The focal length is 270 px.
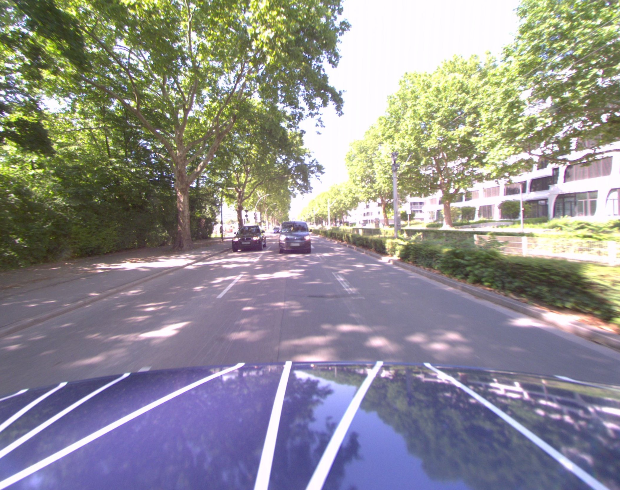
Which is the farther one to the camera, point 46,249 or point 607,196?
point 607,196

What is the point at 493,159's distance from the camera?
24.1 meters

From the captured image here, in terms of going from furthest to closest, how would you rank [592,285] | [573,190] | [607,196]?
[573,190]
[607,196]
[592,285]

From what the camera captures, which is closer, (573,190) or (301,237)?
(301,237)

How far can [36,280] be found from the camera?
27.6 ft

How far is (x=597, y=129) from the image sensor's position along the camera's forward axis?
922 inches

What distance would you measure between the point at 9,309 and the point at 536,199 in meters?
61.6

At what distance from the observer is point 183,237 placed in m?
17.3

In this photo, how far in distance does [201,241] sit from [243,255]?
16.2 m

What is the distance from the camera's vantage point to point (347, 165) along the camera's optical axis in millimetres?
65990

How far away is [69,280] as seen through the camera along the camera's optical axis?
8385 mm

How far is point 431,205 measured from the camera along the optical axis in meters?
82.1

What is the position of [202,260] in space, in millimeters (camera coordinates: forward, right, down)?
(13566, -5625, 770)

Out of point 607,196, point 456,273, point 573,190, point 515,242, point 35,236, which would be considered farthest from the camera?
point 573,190

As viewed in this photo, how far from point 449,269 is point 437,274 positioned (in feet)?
1.86

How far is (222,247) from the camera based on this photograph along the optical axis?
20.5 m

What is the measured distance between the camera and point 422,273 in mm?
9064

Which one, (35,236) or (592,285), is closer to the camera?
(592,285)

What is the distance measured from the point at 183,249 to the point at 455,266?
15.6 metres

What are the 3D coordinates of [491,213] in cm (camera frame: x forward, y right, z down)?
(5858, 3695, -662)

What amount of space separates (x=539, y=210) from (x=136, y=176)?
2299 inches

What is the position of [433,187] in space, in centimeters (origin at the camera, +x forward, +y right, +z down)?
(4402, 1929, -924)

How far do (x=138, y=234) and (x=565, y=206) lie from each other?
50.0 m
